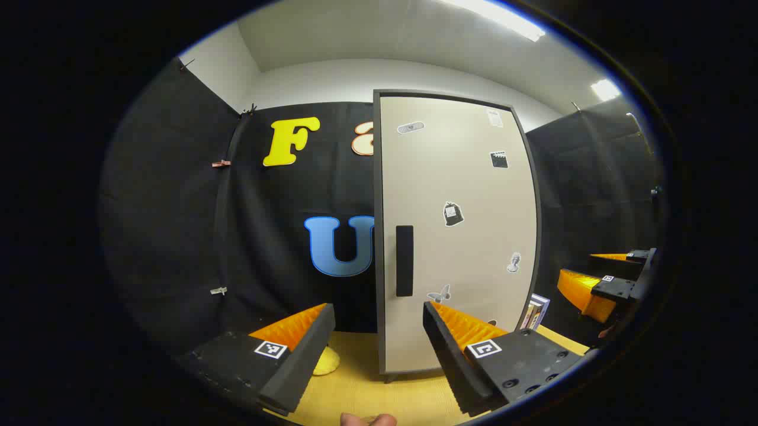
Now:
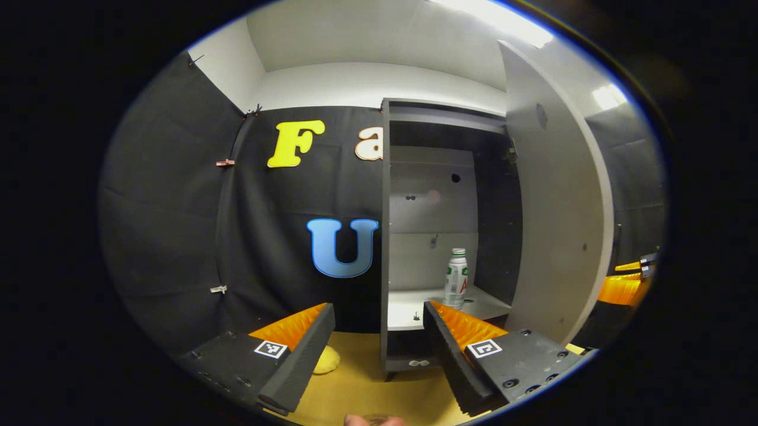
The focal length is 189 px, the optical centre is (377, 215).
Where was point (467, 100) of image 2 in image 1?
[465, 93]
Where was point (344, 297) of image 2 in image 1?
[344, 297]
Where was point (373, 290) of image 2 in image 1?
[372, 289]
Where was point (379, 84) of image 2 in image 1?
[376, 79]
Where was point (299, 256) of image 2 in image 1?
[297, 255]
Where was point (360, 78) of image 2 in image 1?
[355, 74]
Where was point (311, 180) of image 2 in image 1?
[308, 178]
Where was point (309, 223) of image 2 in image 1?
[307, 222]
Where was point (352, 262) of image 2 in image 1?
[351, 261]
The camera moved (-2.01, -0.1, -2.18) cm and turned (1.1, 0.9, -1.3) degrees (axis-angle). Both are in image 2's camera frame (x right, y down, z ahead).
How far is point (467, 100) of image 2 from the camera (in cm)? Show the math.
Same point in image 1: (465, 93)
Lens distortion: too large to triangulate
Estimated depth ~ 81.8 cm
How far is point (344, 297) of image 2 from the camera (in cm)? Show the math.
Same point in image 1: (344, 297)
Lens distortion: too large to triangulate
Estimated depth ~ 83.4 cm
